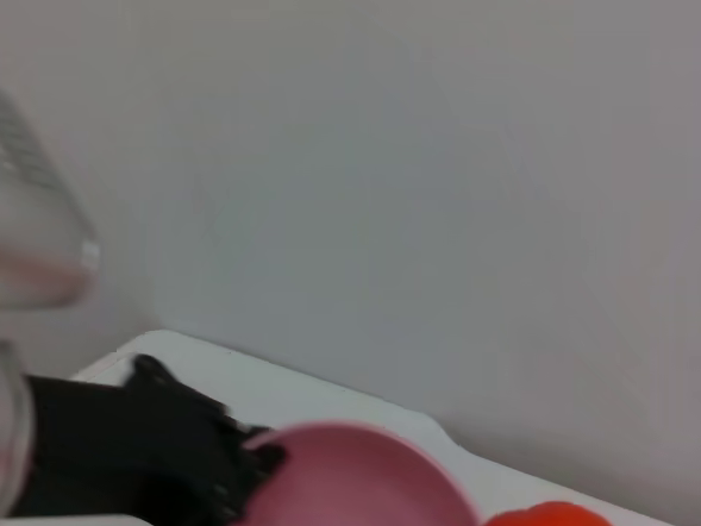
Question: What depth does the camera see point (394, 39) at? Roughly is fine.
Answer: It's about 0.45 m away.

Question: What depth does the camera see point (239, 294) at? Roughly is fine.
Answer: It's about 0.68 m away.

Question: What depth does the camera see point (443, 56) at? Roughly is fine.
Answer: It's about 0.44 m away.

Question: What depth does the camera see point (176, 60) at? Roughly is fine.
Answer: It's about 0.58 m away.

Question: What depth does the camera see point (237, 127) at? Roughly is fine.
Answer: It's about 0.58 m away.

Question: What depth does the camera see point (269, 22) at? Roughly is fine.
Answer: It's about 0.50 m away.

